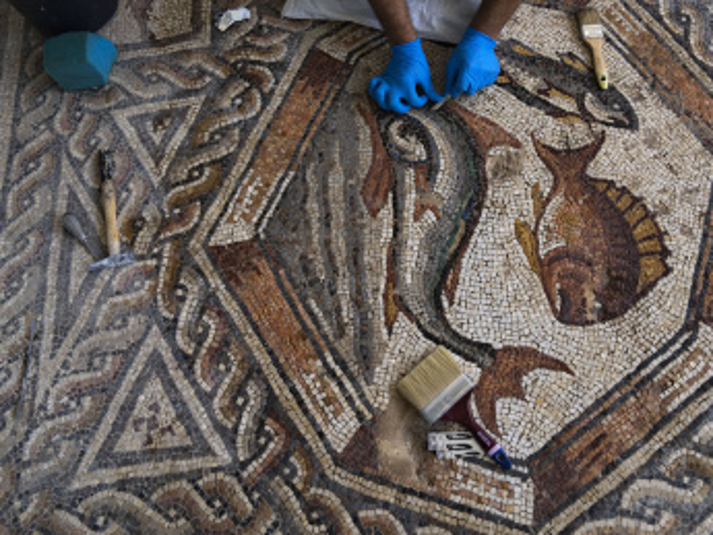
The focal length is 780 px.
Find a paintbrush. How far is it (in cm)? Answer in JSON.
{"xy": [447, 397], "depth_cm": 136.7}
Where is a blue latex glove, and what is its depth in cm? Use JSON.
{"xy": [404, 79], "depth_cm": 161.4}
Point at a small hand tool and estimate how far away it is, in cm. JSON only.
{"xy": [110, 217], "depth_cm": 151.8}
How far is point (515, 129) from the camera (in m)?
1.64
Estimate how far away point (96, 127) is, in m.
1.63
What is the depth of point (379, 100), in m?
1.63
